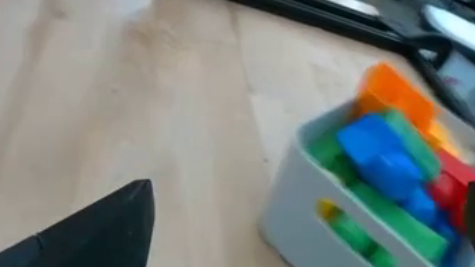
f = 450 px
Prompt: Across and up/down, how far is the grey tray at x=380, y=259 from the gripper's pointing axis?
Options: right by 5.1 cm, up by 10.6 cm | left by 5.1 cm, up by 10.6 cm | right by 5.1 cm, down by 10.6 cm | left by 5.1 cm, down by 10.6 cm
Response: right by 5.1 cm, down by 10.6 cm

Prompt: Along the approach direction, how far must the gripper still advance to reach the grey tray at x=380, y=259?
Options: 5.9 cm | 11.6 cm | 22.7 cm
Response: 11.6 cm

